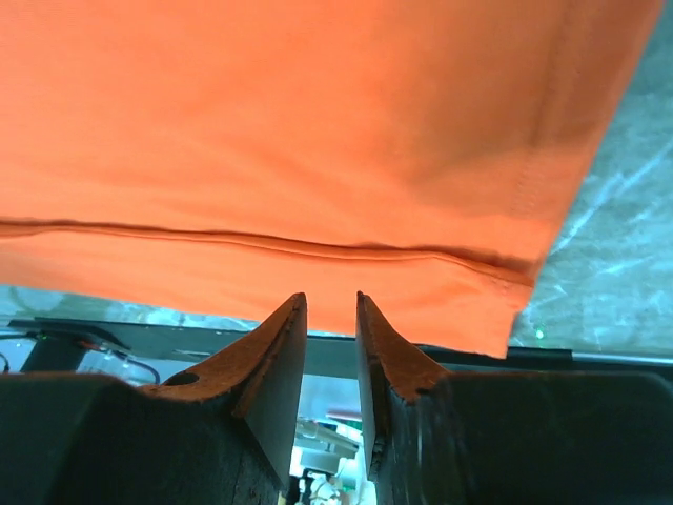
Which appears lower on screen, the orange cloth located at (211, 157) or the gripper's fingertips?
the gripper's fingertips
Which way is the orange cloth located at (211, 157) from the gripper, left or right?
left
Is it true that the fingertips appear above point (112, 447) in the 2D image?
yes
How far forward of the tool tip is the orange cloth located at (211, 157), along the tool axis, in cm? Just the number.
5.9
